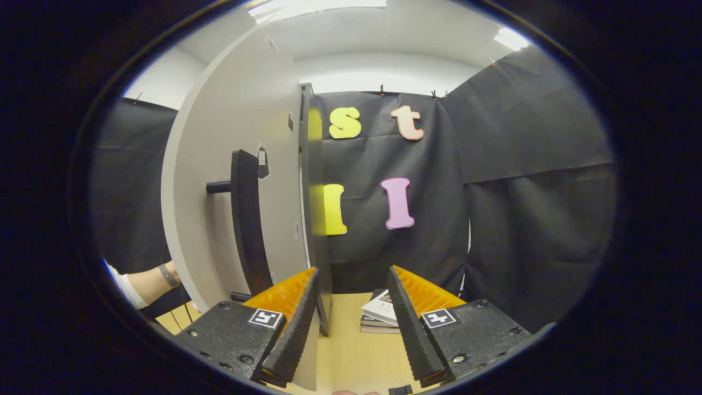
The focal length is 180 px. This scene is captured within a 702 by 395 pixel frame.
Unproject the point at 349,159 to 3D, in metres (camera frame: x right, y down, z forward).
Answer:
(-0.009, -0.233, 0.931)

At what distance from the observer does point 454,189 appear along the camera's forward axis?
2.765ft

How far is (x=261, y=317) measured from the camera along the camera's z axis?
59mm

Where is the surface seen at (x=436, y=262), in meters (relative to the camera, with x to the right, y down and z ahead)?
(0.482, 0.411, 0.842)

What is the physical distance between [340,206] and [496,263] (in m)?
0.902

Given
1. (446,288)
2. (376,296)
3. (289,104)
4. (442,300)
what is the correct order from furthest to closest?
1. (446,288)
2. (376,296)
3. (289,104)
4. (442,300)

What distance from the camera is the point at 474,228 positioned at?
2.531ft

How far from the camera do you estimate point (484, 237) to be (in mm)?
703

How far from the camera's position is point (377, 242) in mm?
882

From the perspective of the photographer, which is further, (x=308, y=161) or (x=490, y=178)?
(x=490, y=178)

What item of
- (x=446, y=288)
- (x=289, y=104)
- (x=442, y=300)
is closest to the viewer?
(x=442, y=300)

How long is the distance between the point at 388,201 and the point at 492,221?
562mm

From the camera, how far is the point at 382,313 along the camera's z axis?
45.5 centimetres

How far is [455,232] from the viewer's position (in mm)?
831

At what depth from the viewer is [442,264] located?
2.744 feet

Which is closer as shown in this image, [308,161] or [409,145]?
[308,161]

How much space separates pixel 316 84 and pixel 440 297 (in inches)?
54.38

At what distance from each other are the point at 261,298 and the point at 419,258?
93.8cm

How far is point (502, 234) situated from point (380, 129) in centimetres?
90.9

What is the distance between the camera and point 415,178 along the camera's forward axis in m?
0.873

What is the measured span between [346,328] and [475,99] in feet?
4.499

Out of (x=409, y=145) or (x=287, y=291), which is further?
(x=409, y=145)

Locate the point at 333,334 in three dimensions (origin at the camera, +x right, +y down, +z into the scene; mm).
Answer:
(-71, 605, 485)
